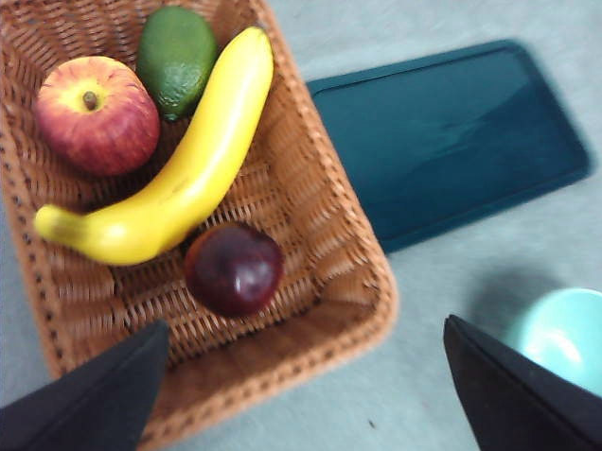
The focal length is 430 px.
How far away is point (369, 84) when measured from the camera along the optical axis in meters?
0.390

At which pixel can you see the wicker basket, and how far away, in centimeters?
[325,236], 30.0 centimeters

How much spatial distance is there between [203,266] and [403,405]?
0.592ft

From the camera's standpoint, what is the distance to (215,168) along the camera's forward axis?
281 mm

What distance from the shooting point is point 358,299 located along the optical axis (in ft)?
0.920

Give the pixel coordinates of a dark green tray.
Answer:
(452, 141)

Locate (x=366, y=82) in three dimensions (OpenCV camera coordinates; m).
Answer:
(0.060, -0.130, 0.390)

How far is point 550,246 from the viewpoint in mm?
379

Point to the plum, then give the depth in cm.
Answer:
(233,268), 24.9 cm

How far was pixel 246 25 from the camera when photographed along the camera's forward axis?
1.051ft

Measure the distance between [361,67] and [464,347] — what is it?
1.115ft

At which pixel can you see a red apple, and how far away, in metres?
[96, 114], 0.254 metres

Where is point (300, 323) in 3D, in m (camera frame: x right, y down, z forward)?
(0.000, 0.067, 0.293)

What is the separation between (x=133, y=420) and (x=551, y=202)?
1.318 ft

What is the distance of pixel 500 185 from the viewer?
38.4 centimetres

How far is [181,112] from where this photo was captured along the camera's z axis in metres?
0.305

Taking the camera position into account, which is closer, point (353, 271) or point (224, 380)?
point (224, 380)

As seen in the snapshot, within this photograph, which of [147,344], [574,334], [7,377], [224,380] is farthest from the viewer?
[574,334]

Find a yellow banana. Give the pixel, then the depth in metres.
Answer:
(179, 169), 0.281 metres

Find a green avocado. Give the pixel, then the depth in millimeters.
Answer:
(176,58), 291 millimeters

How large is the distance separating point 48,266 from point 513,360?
0.233m

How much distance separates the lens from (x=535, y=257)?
372 millimetres
